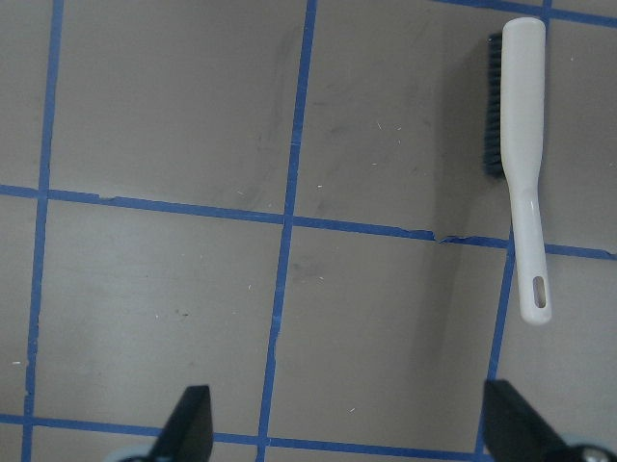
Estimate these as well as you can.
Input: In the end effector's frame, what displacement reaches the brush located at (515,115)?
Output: right by 17.1 cm / up by 13.7 cm / forward by 26.2 cm
